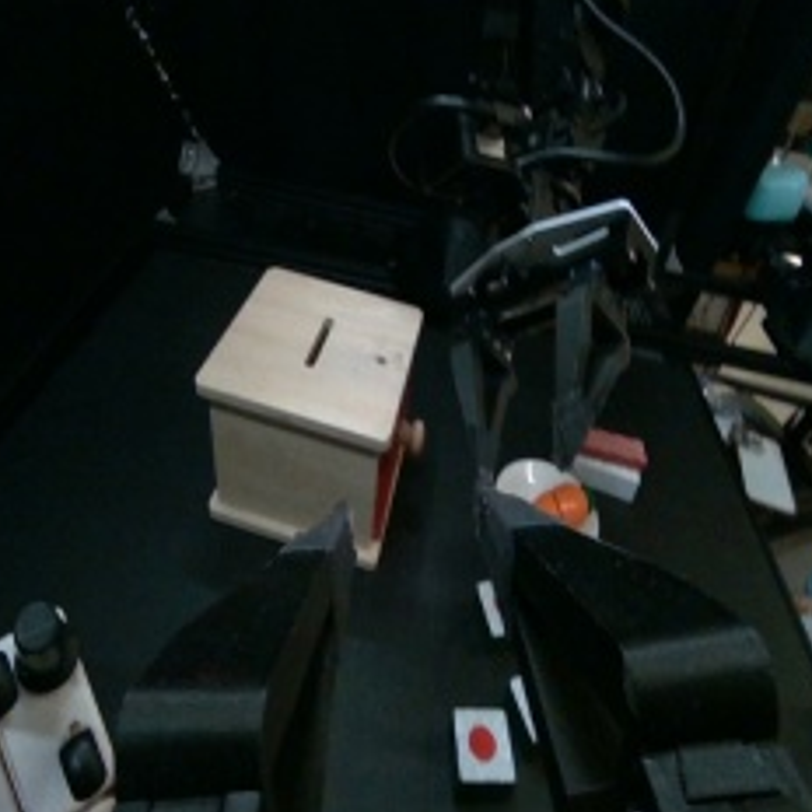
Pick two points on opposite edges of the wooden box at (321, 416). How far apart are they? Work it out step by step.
Physical span ~ 14.6 cm
Opposite edges: (198, 386), (399, 436)
Span in the image = sqrt((399 - 198)**2 + (436 - 386)**2) = 207 px
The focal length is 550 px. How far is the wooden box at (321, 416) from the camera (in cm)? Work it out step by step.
Depth = focal length * physical span / span in the image = 550 * 14.6 / 207 = 38.8 cm
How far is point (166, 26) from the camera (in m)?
0.716
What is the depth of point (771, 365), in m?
0.732
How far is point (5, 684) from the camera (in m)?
0.214
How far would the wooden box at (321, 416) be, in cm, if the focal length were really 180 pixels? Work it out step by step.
Depth = focal length * physical span / span in the image = 180 * 14.6 / 207 = 12.7 cm
